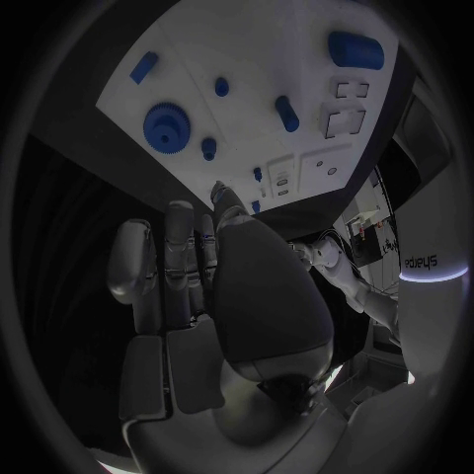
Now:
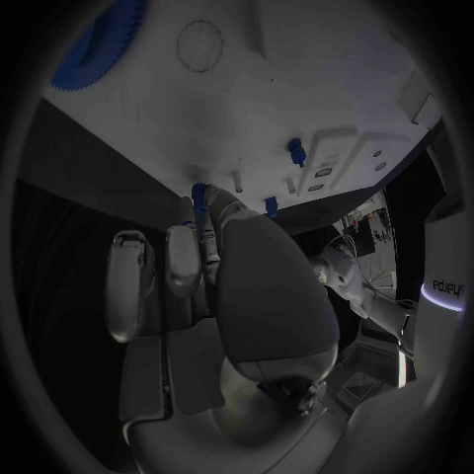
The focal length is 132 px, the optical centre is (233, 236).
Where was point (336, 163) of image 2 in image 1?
[288, 175]
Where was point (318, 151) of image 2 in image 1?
[270, 172]
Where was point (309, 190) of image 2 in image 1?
[279, 194]
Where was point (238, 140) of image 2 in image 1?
[227, 172]
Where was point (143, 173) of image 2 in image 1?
[182, 186]
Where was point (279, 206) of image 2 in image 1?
[262, 209]
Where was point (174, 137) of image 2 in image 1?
[199, 172]
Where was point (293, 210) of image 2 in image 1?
[278, 212]
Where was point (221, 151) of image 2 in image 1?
[220, 177]
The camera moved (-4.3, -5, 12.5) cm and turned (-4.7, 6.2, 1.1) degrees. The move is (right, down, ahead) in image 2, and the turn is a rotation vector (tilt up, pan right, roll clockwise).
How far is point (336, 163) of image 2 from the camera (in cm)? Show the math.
Match in image 1: (288, 175)
Lens distortion: too large to triangulate
Estimated depth ≈ 12.5 cm
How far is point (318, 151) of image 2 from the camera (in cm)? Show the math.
Match in image 1: (270, 172)
Lens distortion: too large to triangulate
Estimated depth ≈ 10.8 cm
